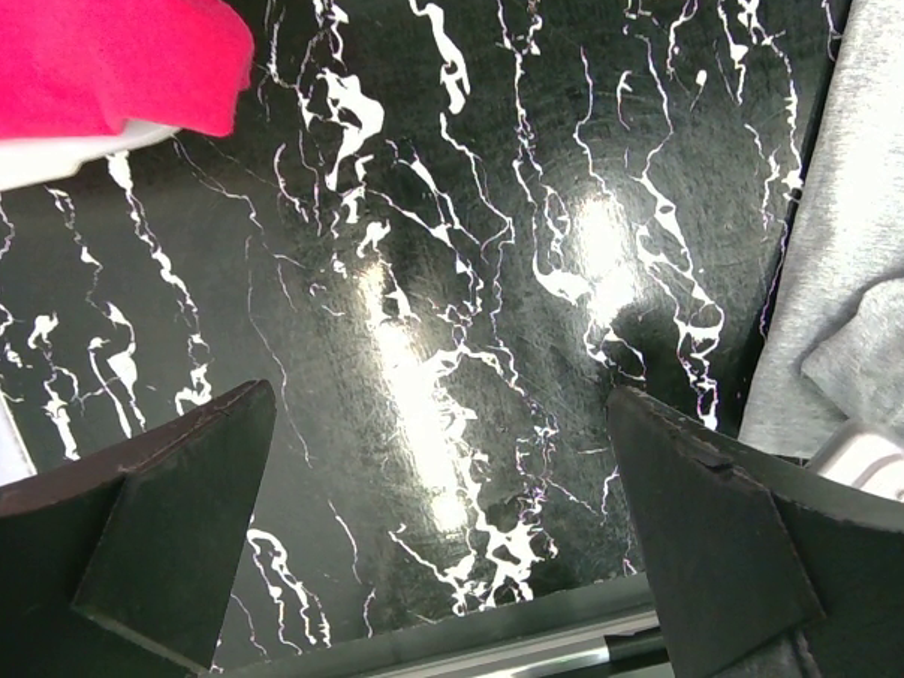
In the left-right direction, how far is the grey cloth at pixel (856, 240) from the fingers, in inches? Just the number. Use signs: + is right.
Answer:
8.3
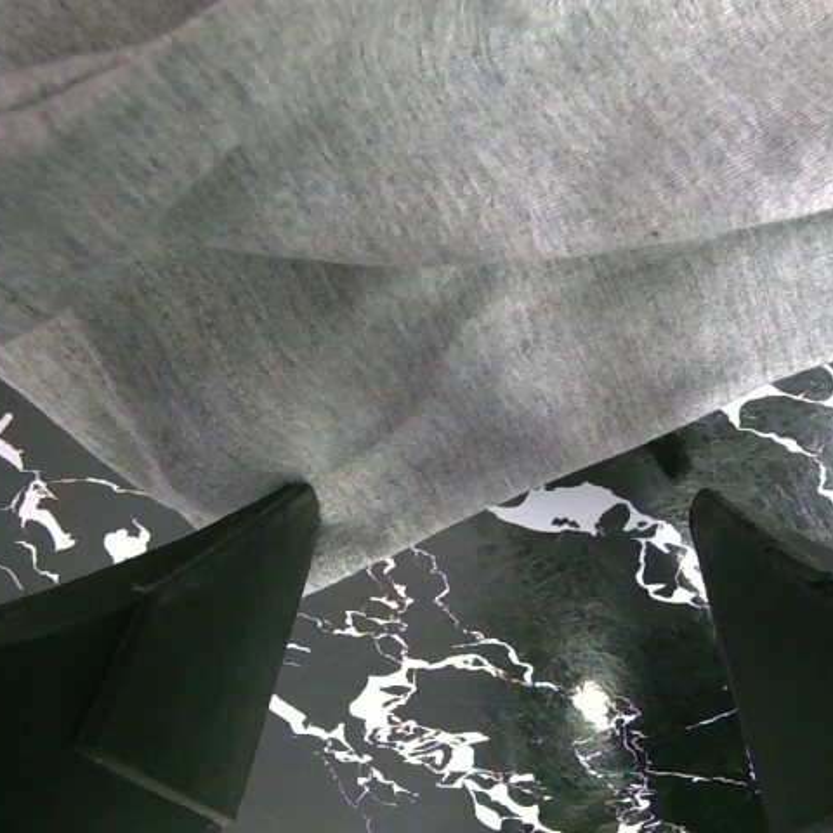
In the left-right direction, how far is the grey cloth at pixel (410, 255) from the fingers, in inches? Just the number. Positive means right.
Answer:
-0.6
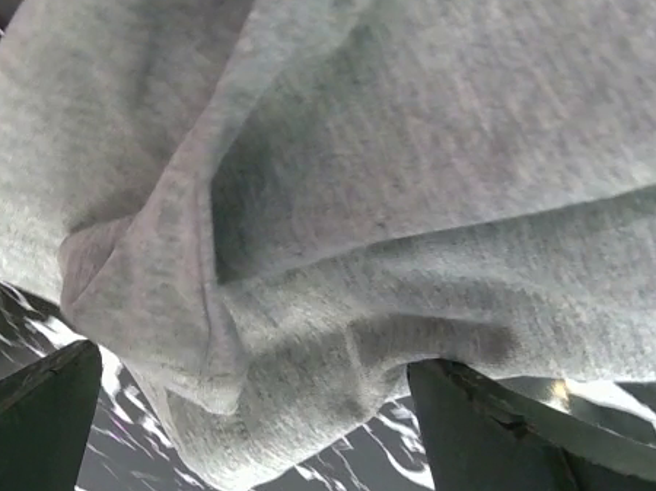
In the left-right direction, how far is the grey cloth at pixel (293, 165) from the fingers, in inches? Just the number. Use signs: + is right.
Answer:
0.3
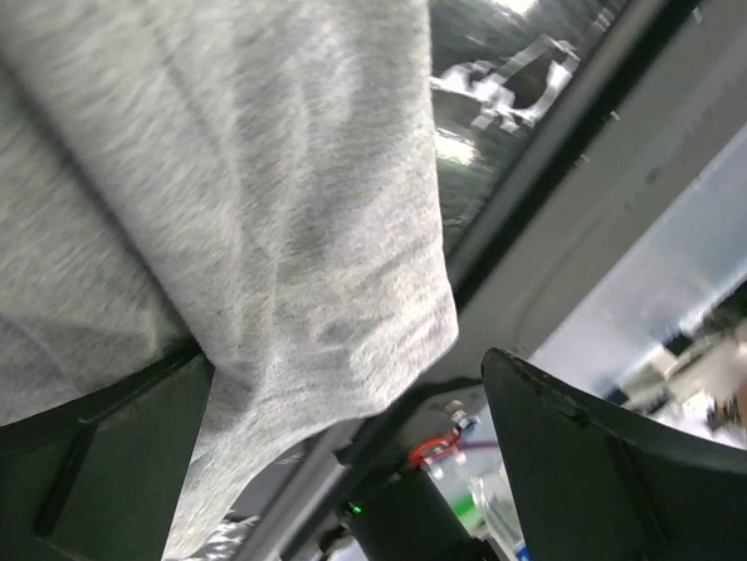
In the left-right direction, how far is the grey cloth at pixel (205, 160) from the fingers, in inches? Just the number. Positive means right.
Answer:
-1.1
